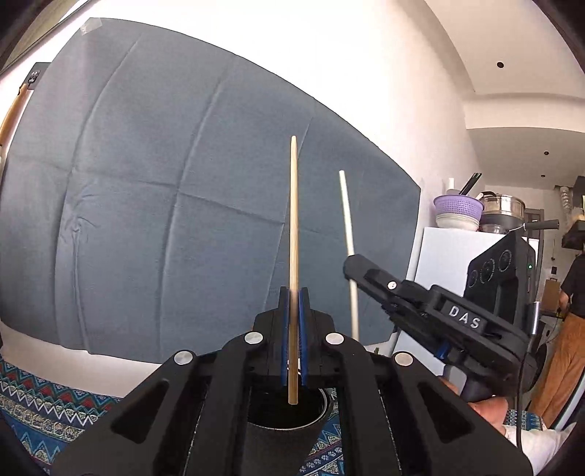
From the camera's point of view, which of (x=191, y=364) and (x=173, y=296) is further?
(x=173, y=296)

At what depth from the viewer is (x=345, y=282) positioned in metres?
0.562

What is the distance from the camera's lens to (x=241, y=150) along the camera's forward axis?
0.374 m

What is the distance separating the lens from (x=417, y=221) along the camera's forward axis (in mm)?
790

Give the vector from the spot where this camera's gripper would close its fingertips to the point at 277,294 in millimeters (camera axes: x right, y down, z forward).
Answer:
(-27, 80, 315)

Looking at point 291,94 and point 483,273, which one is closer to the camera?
point 483,273

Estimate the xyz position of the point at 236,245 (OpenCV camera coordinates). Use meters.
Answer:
(-0.096, 0.012, 0.386)

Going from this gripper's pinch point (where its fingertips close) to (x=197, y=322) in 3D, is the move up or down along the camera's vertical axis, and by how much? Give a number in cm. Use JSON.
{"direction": "down", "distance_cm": 11.4}

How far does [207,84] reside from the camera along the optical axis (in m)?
0.317

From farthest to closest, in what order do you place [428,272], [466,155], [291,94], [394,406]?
[466,155], [428,272], [291,94], [394,406]

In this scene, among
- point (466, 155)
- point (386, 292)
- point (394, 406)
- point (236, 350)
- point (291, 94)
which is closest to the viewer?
point (394, 406)

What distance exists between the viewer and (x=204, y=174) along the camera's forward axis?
0.342 m

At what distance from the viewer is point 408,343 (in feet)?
2.489

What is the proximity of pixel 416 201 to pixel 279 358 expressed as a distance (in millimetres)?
877

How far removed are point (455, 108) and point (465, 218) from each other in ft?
3.984

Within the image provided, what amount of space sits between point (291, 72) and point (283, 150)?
203mm

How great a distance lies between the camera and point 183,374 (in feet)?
0.188

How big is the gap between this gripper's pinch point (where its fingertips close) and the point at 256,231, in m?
0.286

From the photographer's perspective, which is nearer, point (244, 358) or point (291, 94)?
point (244, 358)

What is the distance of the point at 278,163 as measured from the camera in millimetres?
420

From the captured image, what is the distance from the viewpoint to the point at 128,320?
0.933 feet

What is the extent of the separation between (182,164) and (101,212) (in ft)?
0.504

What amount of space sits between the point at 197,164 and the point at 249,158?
0.097 meters

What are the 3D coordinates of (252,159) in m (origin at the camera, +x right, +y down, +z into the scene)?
(-0.070, -0.142, 0.388)

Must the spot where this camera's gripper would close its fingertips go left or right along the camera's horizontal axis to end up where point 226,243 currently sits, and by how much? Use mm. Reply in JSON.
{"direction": "left", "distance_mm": 111}

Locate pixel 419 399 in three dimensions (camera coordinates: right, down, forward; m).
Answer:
(0.038, 0.047, 0.045)

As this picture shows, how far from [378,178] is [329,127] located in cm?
22.6
